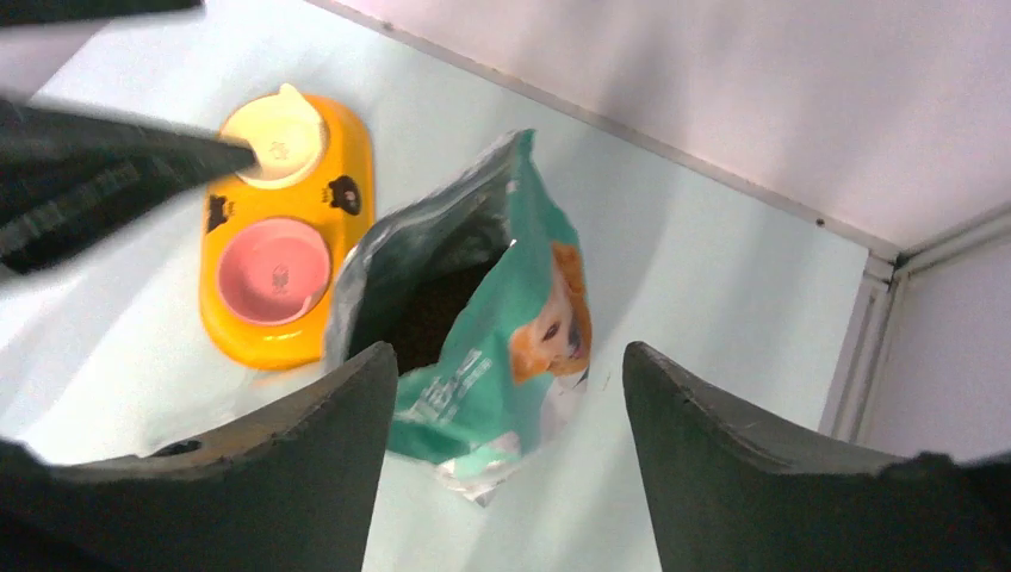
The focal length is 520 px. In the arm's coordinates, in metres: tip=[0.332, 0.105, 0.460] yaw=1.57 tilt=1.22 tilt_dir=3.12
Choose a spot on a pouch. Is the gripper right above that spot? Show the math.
Pouch: at (507, 356)
Spot straight below the gripper: (500, 406)
Gap right in the image ≈ 0.003 m
Gap up in the image ≈ 0.025 m
Image right, in the arm's axes = (cos(yaw), sin(yaw)) = (cos(1.57), sin(1.57)) = (0.001, 1.000)
Image up, in the arm's axes = (-sin(yaw), cos(yaw)) = (-1.000, 0.001)
Move = gap right × image right + gap up × image up = 0.003 × (0.001, 1.000) + 0.025 × (-1.000, 0.001) = (-0.025, 0.003) m
New position = tip + move = (0.332, 0.105) + (-0.025, 0.003) = (0.307, 0.108) m
Distance to move = √((-0.025)² + 0.003²) = 0.025 m
Lined up (within 0.02 m)? 0.025 ≥ 0.02, so no
